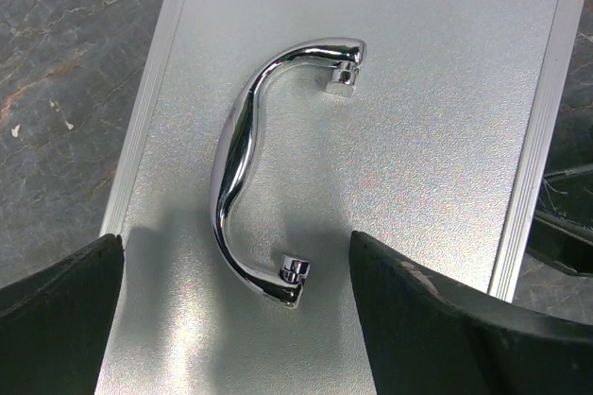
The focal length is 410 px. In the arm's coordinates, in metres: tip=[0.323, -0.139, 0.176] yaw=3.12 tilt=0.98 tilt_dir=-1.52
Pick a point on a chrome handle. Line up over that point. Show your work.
Chrome handle: at (334, 53)
Spot straight below the gripper: (235, 242)
Offset right in the image ≈ 0.037 m
Offset up in the image ≈ 0.068 m
Image right, in the arm's axes = (cos(yaw), sin(yaw)) = (cos(3.12), sin(3.12)) = (-1.000, 0.022)
Image up, in the arm's axes = (-sin(yaw), cos(yaw)) = (-0.022, -1.000)
Move = offset right · image right + offset up · image up = 0.037 · (-1.000, 0.022) + 0.068 · (-0.022, -1.000) = (-0.038, -0.067) m
New position = tip + move = (0.323, -0.139) + (-0.038, -0.067) = (0.285, -0.206) m
Length of the move = √((-0.038)² + (-0.067)²) = 0.077 m
Lined up to begin with (within 0.02 m)? 0.077 ≥ 0.02, so no
